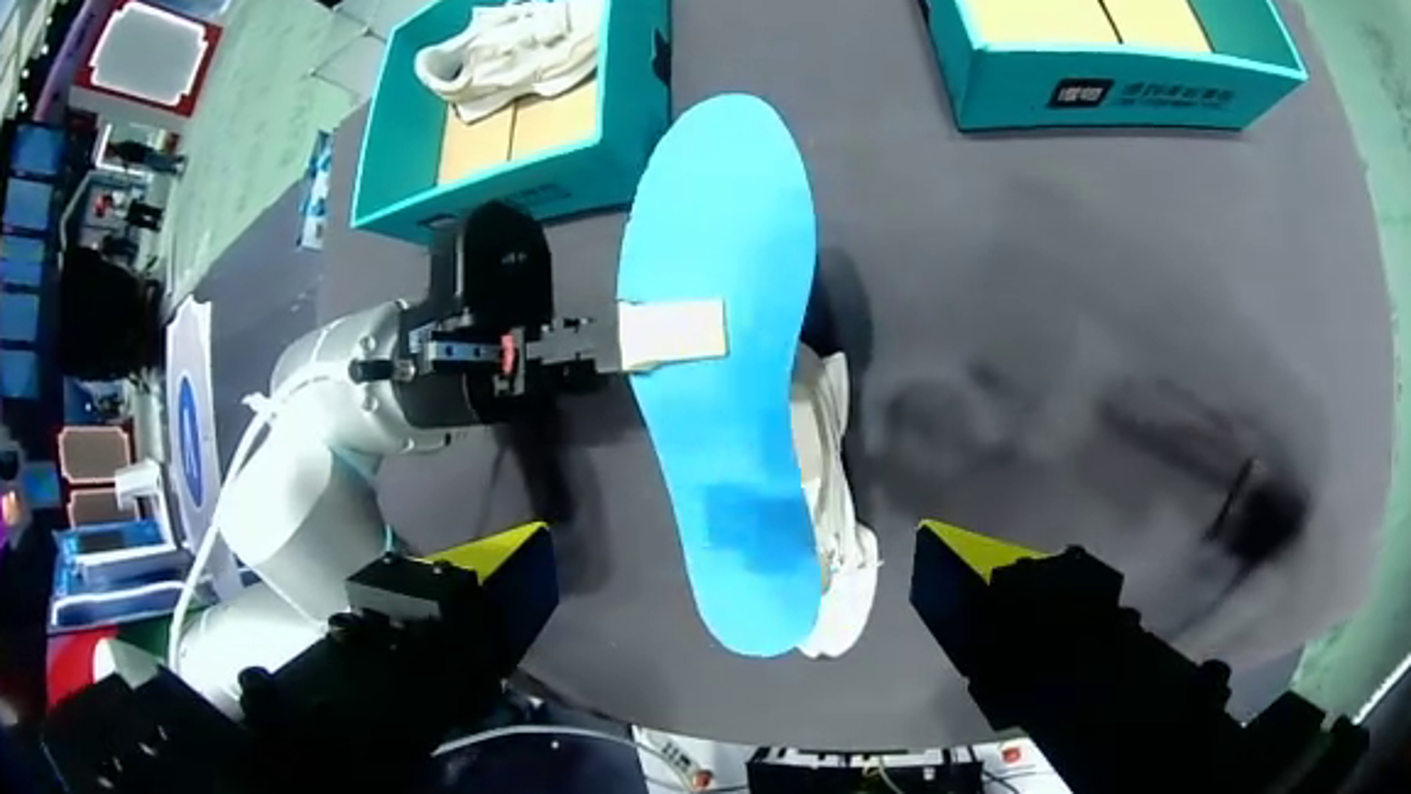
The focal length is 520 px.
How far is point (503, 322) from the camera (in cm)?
21.7
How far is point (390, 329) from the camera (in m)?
0.252
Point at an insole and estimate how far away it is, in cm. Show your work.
Pixel: (718, 229)
Endpoints: (631, 377), (791, 375)
Size in pixels = sqrt((791 - 631)**2 + (377 - 375)**2) = 160 px
Actual size ~ 6.7 cm
Distance from the camera = focal length * actual size / size in pixels = 520 * 6.7 / 160 = 21.8 cm
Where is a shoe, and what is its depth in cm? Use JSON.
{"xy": [530, 45], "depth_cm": 48.2}
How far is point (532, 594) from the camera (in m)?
0.092
